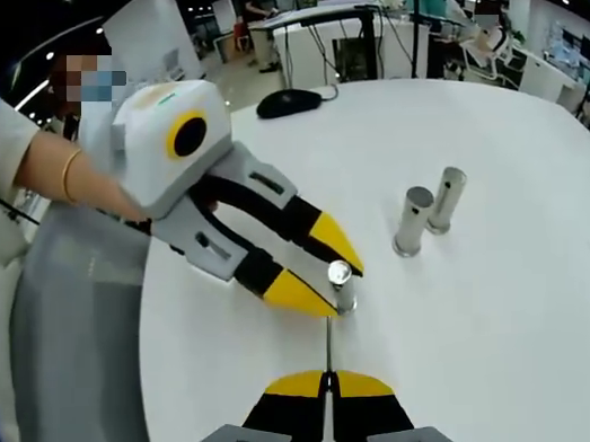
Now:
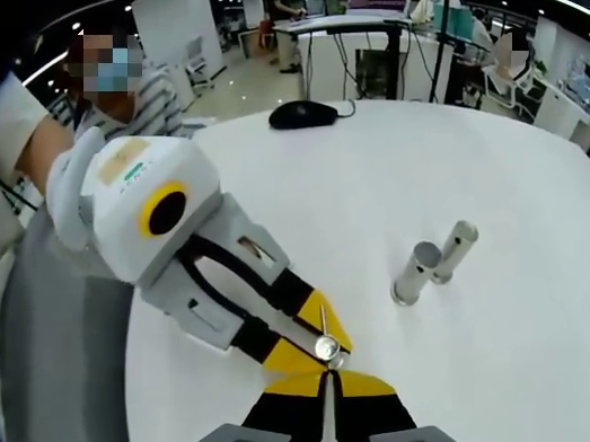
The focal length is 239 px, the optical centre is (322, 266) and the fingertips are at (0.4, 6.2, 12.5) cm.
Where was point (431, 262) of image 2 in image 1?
[425, 203]
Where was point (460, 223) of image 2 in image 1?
[448, 169]
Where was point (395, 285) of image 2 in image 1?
[395, 239]
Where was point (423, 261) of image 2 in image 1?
[417, 203]
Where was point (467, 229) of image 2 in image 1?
[455, 174]
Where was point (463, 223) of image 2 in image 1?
[450, 169]
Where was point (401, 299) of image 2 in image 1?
[402, 251]
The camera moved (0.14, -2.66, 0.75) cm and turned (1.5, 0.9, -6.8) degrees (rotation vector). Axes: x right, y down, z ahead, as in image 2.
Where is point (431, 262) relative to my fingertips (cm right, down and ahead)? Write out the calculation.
Same point in image 1: (425, 203)
Lens distortion: too large to triangulate
Depth: about 13.7 cm
Right of the camera: about 6.7 cm
Down from the camera: about -0.2 cm
From the fingertips = (right, down, depth) - fingertips = (6.7, -0.2, 13.7) - (0.4, 6.2, 12.5) = (6.3, -6.4, 1.2) cm
Between the fingers? no
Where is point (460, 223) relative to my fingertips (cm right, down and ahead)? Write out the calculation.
Same point in image 1: (448, 169)
Lens distortion: too large to triangulate
Depth: about 14.9 cm
Right of the camera: about 9.9 cm
Down from the camera: about -3.0 cm
From the fingertips = (right, down, depth) - fingertips = (9.9, -3.0, 14.9) - (0.4, 6.2, 12.5) = (9.5, -9.2, 2.4) cm
Between the fingers? no
